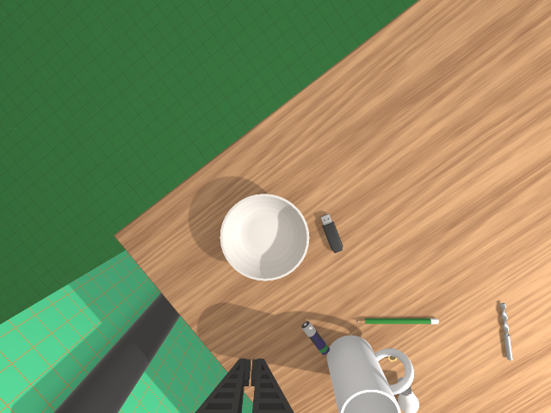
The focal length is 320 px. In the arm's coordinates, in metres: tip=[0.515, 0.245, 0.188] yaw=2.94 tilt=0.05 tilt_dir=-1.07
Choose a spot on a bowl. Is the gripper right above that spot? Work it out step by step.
Bowl: at (264, 237)
Spot straight below the gripper: (270, 236)
Offset right in the picture ≈ -0.007 m
Offset up in the picture ≈ 0.000 m
Picture right, in the arm's axes = (cos(yaw), sin(yaw)) = (cos(2.94), sin(2.94)) = (-0.980, 0.200)
Picture up, in the arm's axes = (-sin(yaw), cos(yaw)) = (-0.200, -0.980)
Move = offset right × picture right + offset up × picture up = -0.007 × (-0.980, 0.200) + 0.000 × (-0.200, -0.980) = (0.007, -0.001) m
New position = tip + move = (0.515, 0.245) + (0.007, -0.001) = (0.522, 0.244) m
Distance to move = √(0.007² + (-0.001)²) = 0.007 m
Lined up (within 0.02 m)? 0.007 < 0.02, so yes
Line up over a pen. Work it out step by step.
Pen: at (398, 321)
Spot straight below the gripper: (270, 236)
Offset right in the picture ≈ 0.180 m
Offset up in the picture ≈ -0.118 m
Picture right, in the arm's axes = (cos(yaw), sin(yaw)) = (cos(2.94), sin(2.94)) = (-0.980, 0.200)
Picture up, in the arm's axes = (-sin(yaw), cos(yaw)) = (-0.200, -0.980)
Move = offset right × picture right + offset up × picture up = 0.180 × (-0.980, 0.200) + (-0.118) × (-0.200, -0.980) = (-0.153, 0.152) m
New position = tip + move = (0.515, 0.245) + (-0.153, 0.152) = (0.362, 0.397) m
Distance to move = √((-0.153)² + 0.152²) = 0.216 m
Lined up to begin with (within 0.02 m)? 0.216 ≥ 0.02, so no
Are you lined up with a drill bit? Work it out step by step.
Drill bit: at (506, 334)
Spot straight below the gripper: (270, 236)
Offset right in the picture ≈ 0.332 m
Offset up in the picture ≈ -0.135 m
Picture right, in the arm's axes = (cos(yaw), sin(yaw)) = (cos(2.94), sin(2.94)) = (-0.980, 0.200)
Picture up, in the arm's axes = (-sin(yaw), cos(yaw)) = (-0.200, -0.980)
Move = offset right × picture right + offset up × picture up = 0.332 × (-0.980, 0.200) + (-0.135) × (-0.200, -0.980) = (-0.298, 0.199) m
New position = tip + move = (0.515, 0.245) + (-0.298, 0.199) = (0.217, 0.444) m
Distance to move = √((-0.298)² + 0.199²) = 0.358 m
Lined up (within 0.02 m)? 0.358 ≥ 0.02, so no
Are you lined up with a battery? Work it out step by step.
Battery: at (315, 338)
Spot straight below the gripper: (270, 236)
Offset right in the picture ≈ 0.065 m
Offset up in the picture ≈ -0.143 m
Picture right, in the arm's axes = (cos(yaw), sin(yaw)) = (cos(2.94), sin(2.94)) = (-0.980, 0.200)
Picture up, in the arm's axes = (-sin(yaw), cos(yaw)) = (-0.200, -0.980)
Move = offset right × picture right + offset up × picture up = 0.065 × (-0.980, 0.200) + (-0.143) × (-0.200, -0.980) = (-0.035, 0.153) m
New position = tip + move = (0.515, 0.245) + (-0.035, 0.153) = (0.480, 0.398) m
Distance to move = √((-0.035)² + 0.153²) = 0.157 m
Lined up (within 0.02 m)? 0.157 ≥ 0.02, so no
